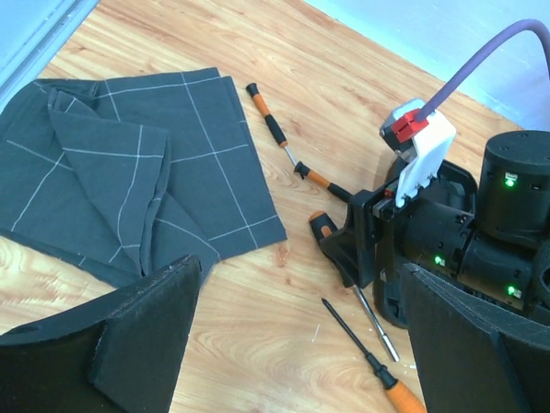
Q: From the camera's view, which of the two is not the leftmost: the thin screwdriver at [412, 410] or the black-and-orange screwdriver at [301, 170]?
A: the thin screwdriver
Q: Moving a pointer rightward across the image, is the thin screwdriver at [412, 410] reached after the black-and-orange screwdriver at [301, 170]?
A: yes
Q: Were the photo printed and hung upside down on a wall, which of the thin screwdriver at [412, 410] or the black-and-orange screwdriver at [301, 170] would be seen nearer the ceiling?
A: the thin screwdriver
